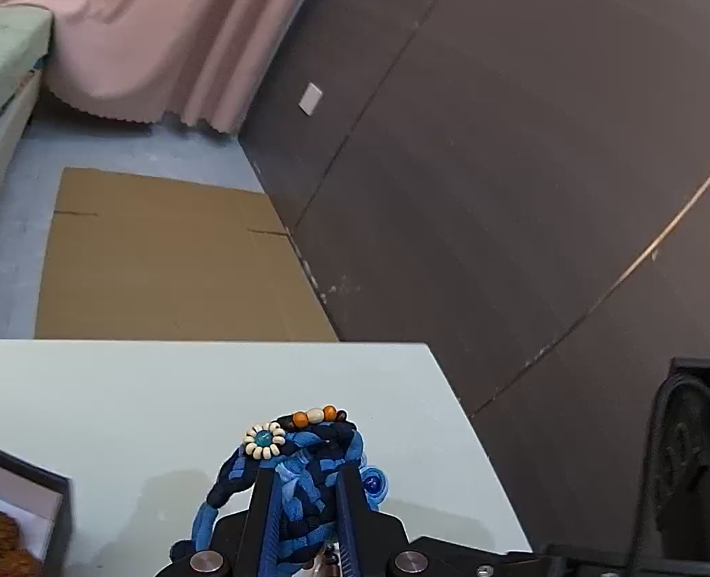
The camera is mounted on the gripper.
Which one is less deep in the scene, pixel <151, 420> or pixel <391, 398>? pixel <151, 420>
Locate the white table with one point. <96, 414>
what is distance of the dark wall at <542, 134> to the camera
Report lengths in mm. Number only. 652
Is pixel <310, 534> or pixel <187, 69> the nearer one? pixel <310, 534>
